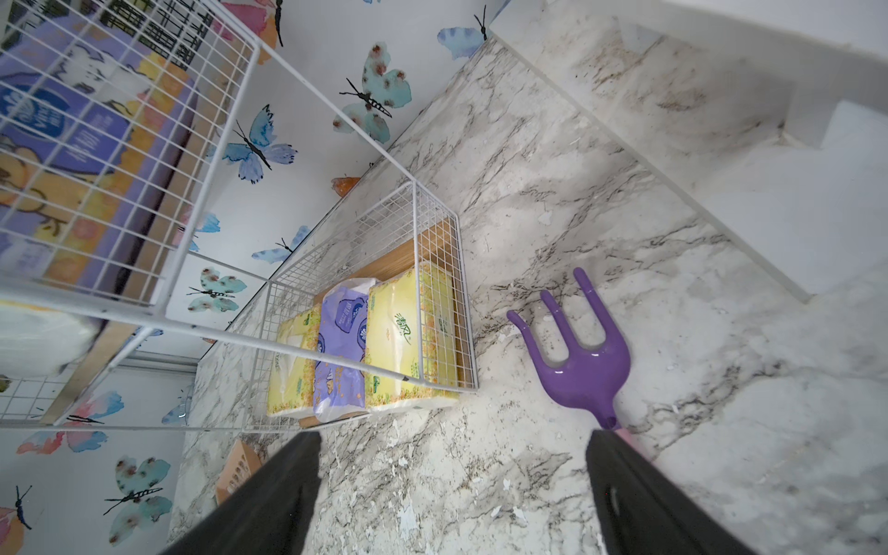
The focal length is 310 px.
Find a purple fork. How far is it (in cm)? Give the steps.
Pixel: (584, 384)
Edge pixels: (541, 381), (621, 334)
Span in pixels = sqrt((621 - 541)^2 + (381 - 334)^2) = 93 px
Actual span: about 6.9 cm
Depth = focal length * actual span / span in pixels = 310 * 6.9 / 93 = 23.0 cm
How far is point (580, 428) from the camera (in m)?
0.237
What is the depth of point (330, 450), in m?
0.396
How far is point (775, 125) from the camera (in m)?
0.210
